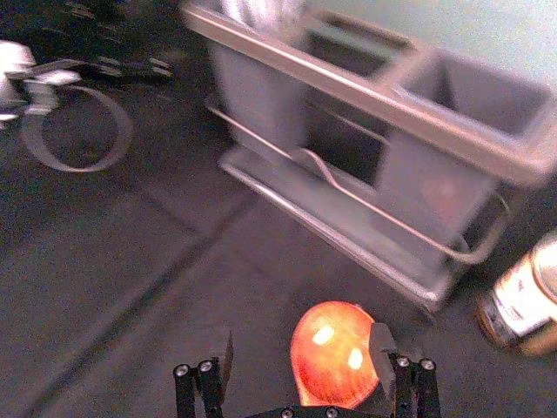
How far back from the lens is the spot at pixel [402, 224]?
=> Estimated at 22.3 cm.
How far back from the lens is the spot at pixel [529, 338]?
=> Estimated at 21.9 cm.
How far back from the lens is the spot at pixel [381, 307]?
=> Estimated at 27.6 cm.
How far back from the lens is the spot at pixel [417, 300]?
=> Estimated at 26.8 cm.
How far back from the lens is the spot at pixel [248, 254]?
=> Estimated at 31.0 cm.
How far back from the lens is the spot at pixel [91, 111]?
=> Estimated at 43.6 cm.
